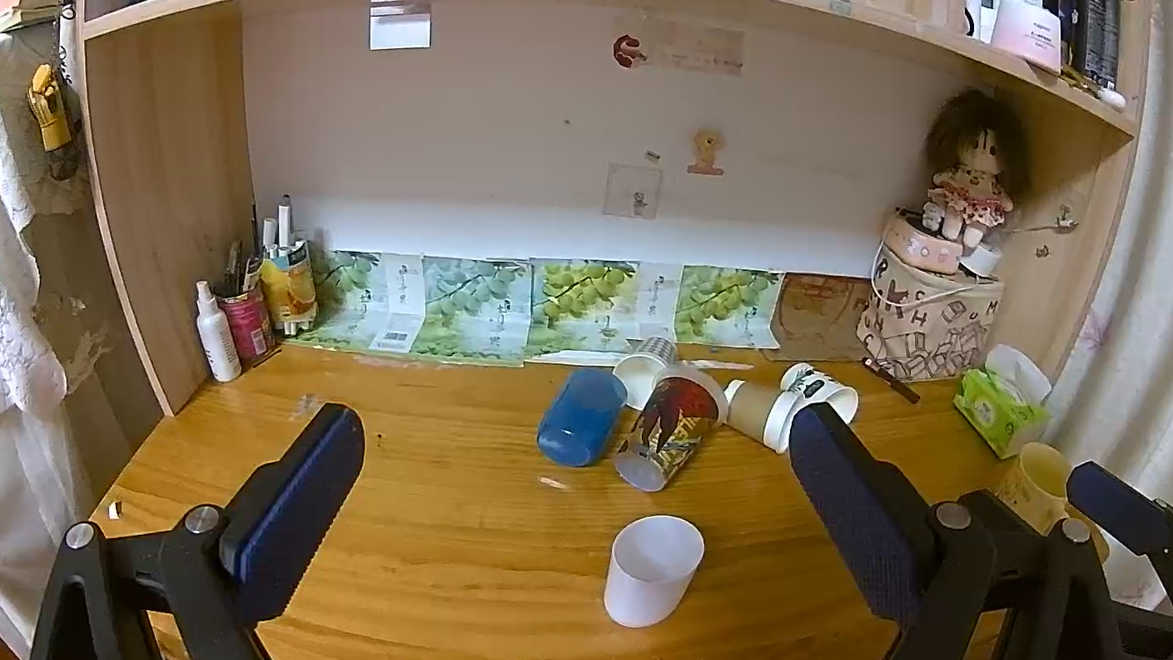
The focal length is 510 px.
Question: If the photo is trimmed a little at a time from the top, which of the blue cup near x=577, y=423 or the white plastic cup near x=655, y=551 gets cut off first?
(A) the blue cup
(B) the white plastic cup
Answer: (A)

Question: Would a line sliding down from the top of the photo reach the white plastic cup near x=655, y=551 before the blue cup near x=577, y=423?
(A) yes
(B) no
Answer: (B)

